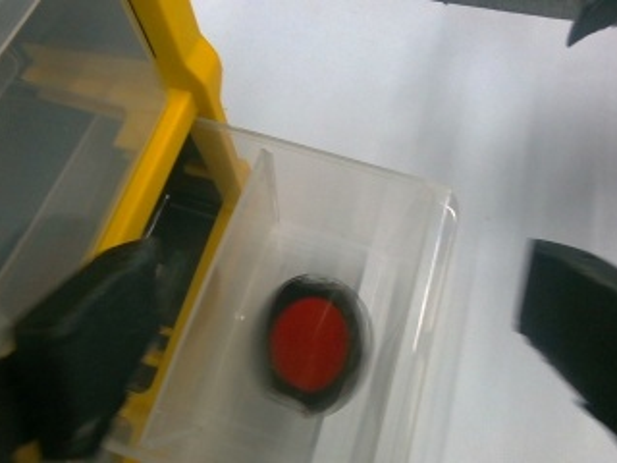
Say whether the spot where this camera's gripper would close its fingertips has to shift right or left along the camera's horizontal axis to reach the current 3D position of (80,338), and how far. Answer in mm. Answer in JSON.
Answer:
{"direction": "left", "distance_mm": 41}

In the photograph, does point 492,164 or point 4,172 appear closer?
point 4,172

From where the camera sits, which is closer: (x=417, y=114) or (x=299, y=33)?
(x=417, y=114)

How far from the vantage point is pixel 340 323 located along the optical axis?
209mm

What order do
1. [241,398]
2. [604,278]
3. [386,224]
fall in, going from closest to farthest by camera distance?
[604,278] < [386,224] < [241,398]

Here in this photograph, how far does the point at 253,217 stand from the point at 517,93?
221 mm

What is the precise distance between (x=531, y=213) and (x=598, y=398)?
0.701 ft

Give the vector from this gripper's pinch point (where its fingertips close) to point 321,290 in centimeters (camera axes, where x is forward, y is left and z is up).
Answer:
(10.2, 0.2, -2.3)

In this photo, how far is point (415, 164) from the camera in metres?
0.277

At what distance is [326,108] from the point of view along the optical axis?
0.295m

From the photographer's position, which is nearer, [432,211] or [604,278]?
[604,278]

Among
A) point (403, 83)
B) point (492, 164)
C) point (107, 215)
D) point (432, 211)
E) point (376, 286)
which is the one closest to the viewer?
point (107, 215)

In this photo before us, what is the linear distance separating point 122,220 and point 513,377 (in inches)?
8.33

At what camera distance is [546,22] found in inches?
12.56

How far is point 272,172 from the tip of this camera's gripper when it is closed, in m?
0.084

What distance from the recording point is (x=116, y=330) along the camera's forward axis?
70 mm

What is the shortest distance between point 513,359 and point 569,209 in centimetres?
10.3

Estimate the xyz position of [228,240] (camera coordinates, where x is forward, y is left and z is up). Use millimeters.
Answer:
(159, 30, -3)

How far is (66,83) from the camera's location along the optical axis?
0.111m

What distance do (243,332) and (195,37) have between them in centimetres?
15.6

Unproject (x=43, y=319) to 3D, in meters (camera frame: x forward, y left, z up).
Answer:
(0.060, 0.039, -0.013)

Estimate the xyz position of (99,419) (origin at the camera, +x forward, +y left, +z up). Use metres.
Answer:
(0.065, 0.033, -0.030)

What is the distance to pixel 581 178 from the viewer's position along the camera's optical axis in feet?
0.885

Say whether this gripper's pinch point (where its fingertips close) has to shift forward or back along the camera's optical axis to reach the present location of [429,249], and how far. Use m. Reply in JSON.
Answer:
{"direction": "forward", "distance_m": 0.038}

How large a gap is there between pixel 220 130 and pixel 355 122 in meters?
0.143

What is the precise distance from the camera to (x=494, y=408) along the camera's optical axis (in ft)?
0.728

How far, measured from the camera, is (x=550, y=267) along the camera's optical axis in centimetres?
8.3
